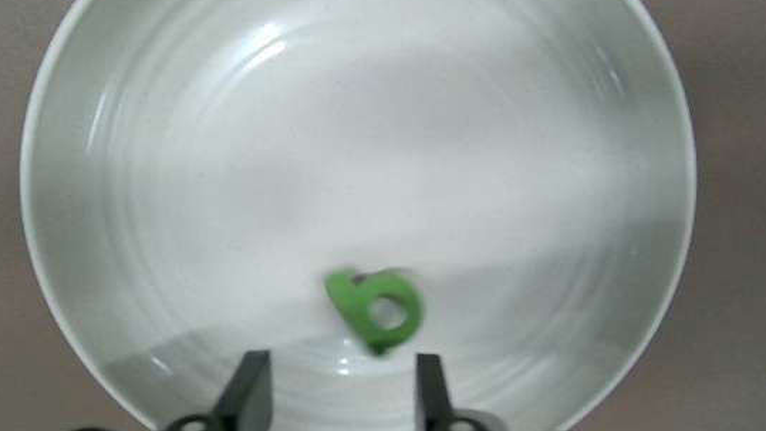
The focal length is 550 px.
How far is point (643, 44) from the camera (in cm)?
14.9
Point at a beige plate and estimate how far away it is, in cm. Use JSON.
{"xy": [350, 29], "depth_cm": 16.5}
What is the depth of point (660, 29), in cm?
17.1
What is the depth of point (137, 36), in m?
0.16
